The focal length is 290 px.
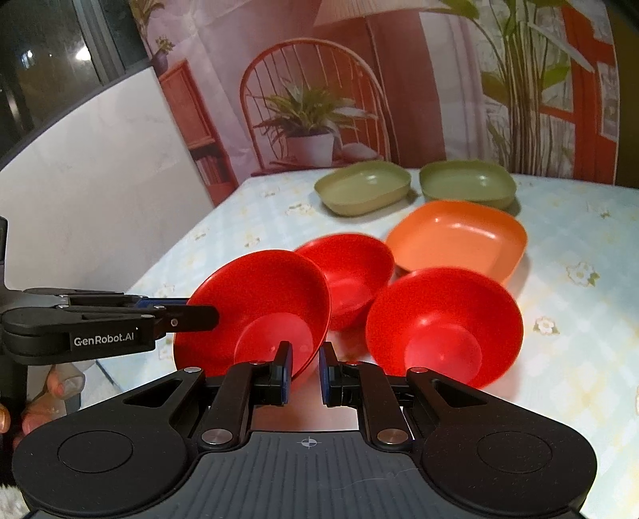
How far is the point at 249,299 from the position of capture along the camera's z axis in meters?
0.20

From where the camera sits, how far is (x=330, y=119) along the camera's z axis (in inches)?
24.91

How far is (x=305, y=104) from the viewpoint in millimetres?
634

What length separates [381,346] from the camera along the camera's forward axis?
0.713 feet

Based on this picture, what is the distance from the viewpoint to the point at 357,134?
626 mm

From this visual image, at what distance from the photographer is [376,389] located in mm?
77

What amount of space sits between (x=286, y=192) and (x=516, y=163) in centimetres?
48.4

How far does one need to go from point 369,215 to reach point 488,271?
203 mm

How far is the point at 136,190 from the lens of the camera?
3.283ft

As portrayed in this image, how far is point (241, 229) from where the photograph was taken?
0.52 meters

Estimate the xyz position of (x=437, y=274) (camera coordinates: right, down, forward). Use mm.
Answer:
(111, -4, 231)

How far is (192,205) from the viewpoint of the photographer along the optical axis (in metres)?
1.16

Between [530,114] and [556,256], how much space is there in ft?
1.08

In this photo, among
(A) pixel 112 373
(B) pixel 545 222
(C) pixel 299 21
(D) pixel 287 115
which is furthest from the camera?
(D) pixel 287 115

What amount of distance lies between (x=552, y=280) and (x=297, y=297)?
267 millimetres

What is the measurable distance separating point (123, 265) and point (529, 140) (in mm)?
1343

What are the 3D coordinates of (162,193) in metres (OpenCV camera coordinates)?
(-0.567, -0.343, 1.073)

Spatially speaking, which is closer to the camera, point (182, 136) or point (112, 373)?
point (112, 373)

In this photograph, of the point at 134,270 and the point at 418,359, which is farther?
the point at 134,270

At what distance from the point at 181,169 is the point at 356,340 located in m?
1.08

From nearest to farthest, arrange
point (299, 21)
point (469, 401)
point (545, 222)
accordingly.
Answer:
1. point (469, 401)
2. point (545, 222)
3. point (299, 21)

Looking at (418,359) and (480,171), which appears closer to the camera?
(418,359)

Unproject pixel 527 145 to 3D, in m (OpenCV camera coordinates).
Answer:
(0.431, -0.257, 0.413)
